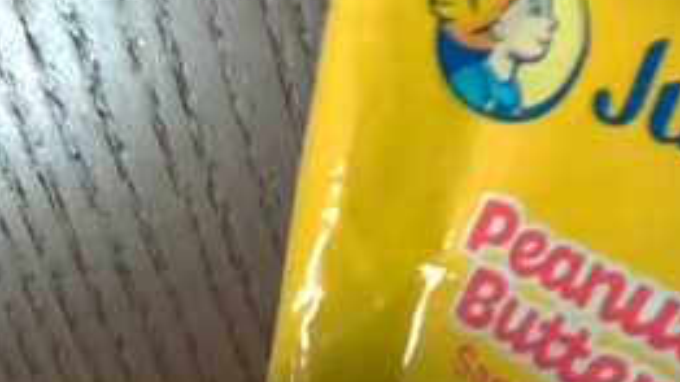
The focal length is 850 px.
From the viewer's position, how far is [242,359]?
0.093 metres

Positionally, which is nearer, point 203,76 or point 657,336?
point 657,336

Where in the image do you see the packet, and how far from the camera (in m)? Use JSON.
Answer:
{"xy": [647, 245], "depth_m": 0.065}

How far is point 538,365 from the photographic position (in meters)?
0.067

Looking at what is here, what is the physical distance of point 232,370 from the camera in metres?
0.093

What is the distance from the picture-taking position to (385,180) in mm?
74

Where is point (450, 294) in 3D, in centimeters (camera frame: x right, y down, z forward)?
(1.0, 0.9, 7.1)

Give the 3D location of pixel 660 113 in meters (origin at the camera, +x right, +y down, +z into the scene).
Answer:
(0.025, -0.006, 0.064)

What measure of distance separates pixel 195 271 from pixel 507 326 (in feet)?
0.119

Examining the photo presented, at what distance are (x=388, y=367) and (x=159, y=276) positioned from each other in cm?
3.0

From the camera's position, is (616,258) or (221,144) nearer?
(616,258)

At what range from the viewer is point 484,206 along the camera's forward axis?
7.0 centimetres

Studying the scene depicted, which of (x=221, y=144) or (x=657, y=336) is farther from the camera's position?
(x=221, y=144)

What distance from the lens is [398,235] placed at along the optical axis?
74mm

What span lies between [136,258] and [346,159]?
0.028 meters

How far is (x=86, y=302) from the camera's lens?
9.4 centimetres

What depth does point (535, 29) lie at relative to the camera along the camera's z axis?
2.68 inches

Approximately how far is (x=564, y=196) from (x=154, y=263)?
45 mm
